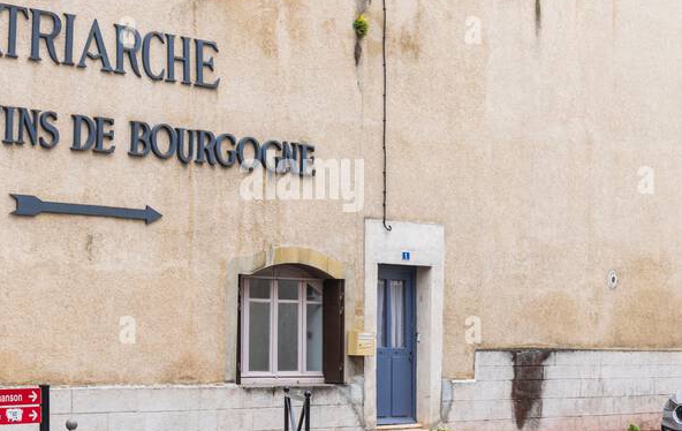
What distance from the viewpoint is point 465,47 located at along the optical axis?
21334mm

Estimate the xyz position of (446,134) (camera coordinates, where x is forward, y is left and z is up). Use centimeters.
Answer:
(2097, -144, 111)

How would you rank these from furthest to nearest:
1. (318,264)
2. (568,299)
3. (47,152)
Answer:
(568,299) > (318,264) > (47,152)

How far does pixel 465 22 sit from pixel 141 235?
21.7 ft

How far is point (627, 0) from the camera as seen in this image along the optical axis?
24405mm

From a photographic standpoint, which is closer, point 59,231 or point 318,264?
point 59,231

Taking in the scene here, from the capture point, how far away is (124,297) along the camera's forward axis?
1667 cm

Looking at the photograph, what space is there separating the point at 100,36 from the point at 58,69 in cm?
70

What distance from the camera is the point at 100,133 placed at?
16530mm

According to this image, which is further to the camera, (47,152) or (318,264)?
(318,264)

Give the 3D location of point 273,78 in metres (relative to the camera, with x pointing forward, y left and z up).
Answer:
(18.65, 0.82, 1.66)

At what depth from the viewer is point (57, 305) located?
629 inches

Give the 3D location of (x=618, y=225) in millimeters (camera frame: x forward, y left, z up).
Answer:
(23962, -4307, -154)

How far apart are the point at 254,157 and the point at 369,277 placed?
248cm

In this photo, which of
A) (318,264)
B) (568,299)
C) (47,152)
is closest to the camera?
(47,152)

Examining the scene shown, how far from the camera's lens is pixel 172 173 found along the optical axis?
17.3 m

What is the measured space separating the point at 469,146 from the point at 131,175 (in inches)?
239

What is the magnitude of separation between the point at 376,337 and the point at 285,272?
5.89 feet

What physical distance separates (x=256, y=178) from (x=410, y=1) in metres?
3.81

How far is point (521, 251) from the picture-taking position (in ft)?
72.6

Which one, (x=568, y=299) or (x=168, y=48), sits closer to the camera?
(x=168, y=48)

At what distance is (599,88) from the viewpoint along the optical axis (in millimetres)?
23731

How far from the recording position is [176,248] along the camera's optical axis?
17.3m
